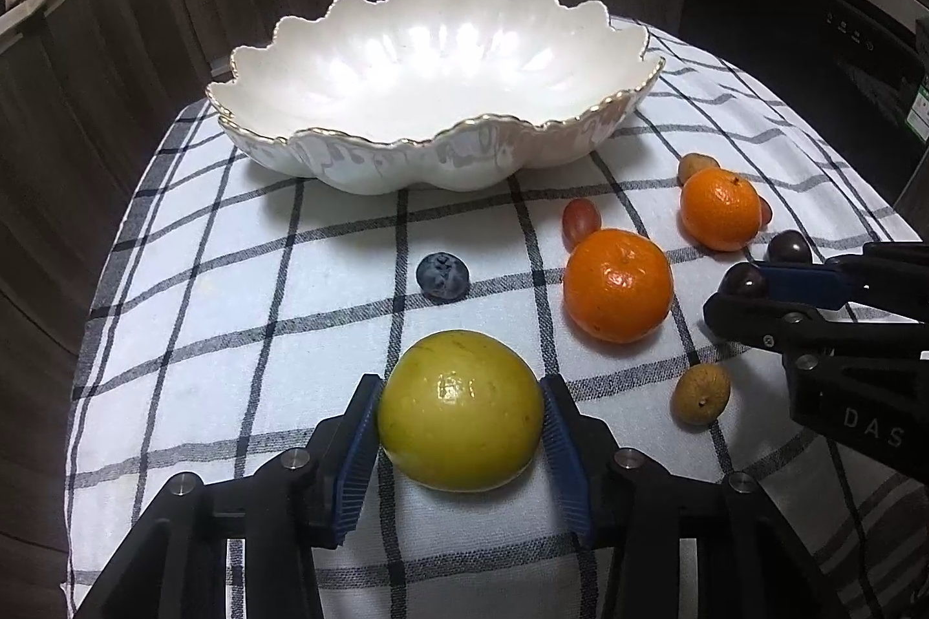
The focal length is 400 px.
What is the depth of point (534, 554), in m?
0.106
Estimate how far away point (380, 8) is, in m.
0.297
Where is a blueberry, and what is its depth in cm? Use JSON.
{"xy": [441, 276], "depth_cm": 16.4}
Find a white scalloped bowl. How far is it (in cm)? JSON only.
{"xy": [467, 86], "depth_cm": 27.9}
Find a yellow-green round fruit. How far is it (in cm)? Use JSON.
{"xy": [459, 415], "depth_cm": 9.4}
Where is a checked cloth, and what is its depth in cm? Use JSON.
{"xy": [251, 290], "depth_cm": 18.0}
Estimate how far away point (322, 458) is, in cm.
7.6
